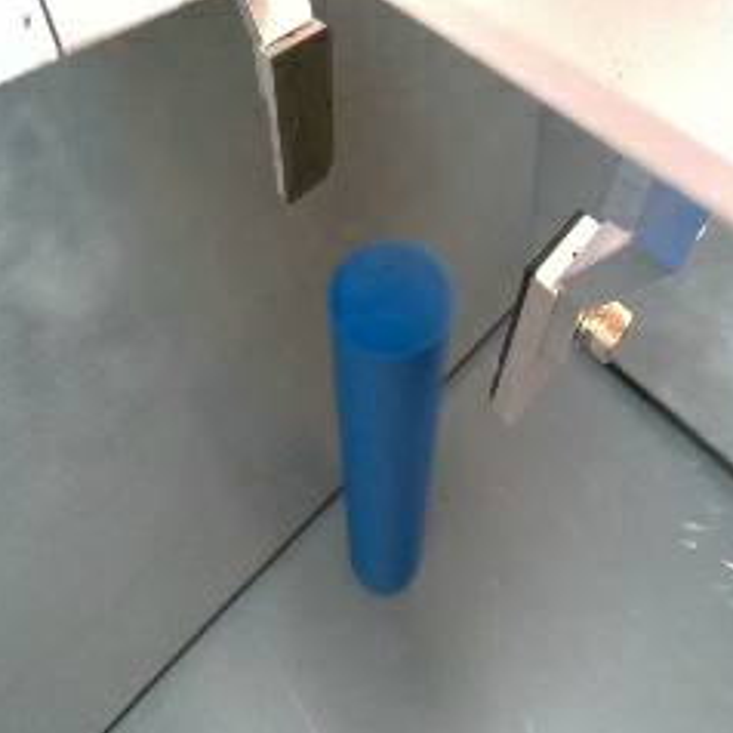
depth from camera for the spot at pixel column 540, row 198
35.1 centimetres

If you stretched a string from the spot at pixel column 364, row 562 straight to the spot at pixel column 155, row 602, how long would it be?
10.3 centimetres

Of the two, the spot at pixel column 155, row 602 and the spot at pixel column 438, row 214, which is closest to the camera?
The spot at pixel column 155, row 602

